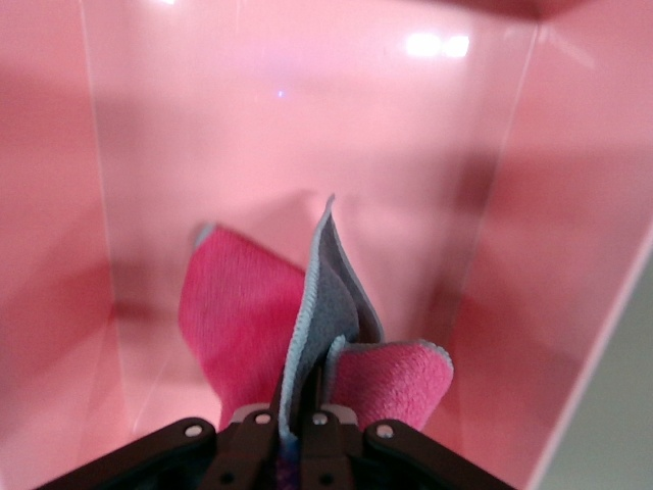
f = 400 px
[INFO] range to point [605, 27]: 16.0 cm.
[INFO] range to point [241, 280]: 21.2 cm.
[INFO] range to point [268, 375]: 16.8 cm.
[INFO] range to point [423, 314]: 26.1 cm.
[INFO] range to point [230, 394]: 17.6 cm.
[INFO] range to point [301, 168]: 21.6 cm.
